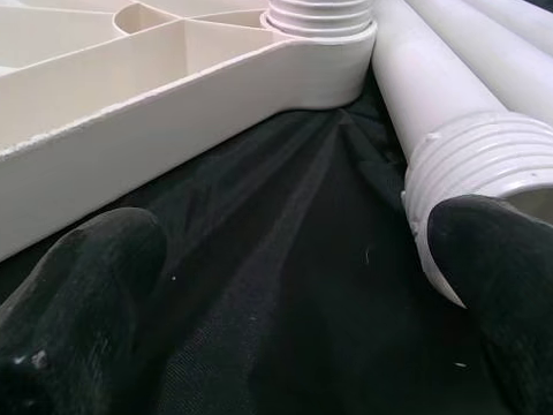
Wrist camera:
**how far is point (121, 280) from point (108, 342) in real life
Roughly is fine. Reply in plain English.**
Looks like 1 centimeter.

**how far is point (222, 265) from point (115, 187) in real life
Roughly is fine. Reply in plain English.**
Looks like 5 centimeters.

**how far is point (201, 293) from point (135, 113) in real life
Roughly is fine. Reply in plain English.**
Looks like 6 centimeters.

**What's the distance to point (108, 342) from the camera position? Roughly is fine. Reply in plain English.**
I'd say 7 centimeters.

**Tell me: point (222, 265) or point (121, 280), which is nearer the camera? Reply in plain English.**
Point (121, 280) is closer to the camera.

